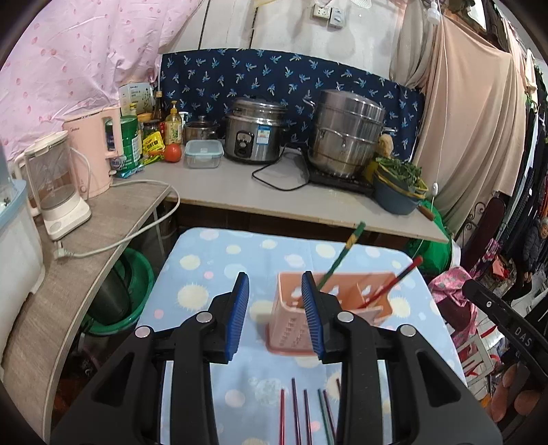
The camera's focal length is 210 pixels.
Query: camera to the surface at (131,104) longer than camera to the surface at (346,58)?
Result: No
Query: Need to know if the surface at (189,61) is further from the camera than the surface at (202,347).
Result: Yes
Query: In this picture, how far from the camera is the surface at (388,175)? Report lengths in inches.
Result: 26.5 inches
